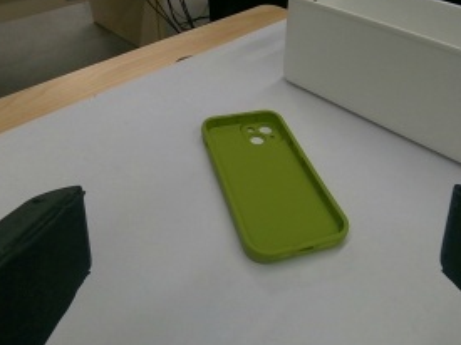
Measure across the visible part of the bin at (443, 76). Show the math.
Real size ≈ 13.2 cm
Opposite edges: (417, 141), (454, 5)
Size in pixels = sqrt((454 - 417)^2 + (141 - 5)^2) = 141 px
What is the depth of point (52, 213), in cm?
7.3
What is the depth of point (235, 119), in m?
0.34
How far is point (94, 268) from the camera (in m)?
0.23
